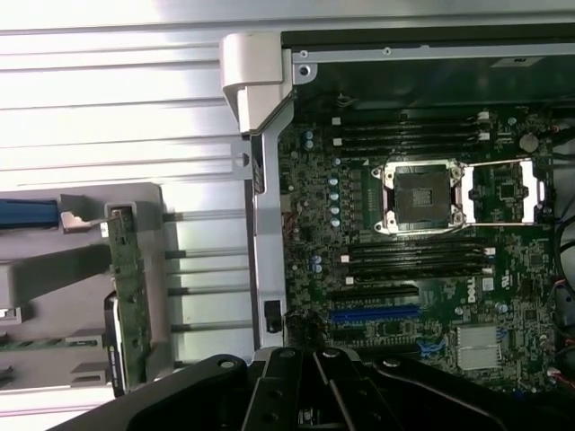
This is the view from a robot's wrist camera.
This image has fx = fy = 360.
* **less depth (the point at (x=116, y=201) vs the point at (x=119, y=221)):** point at (x=119, y=221)
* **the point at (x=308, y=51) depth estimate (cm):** 20.8
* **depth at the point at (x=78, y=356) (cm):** 36.8
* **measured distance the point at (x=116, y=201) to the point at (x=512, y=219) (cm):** 41.5
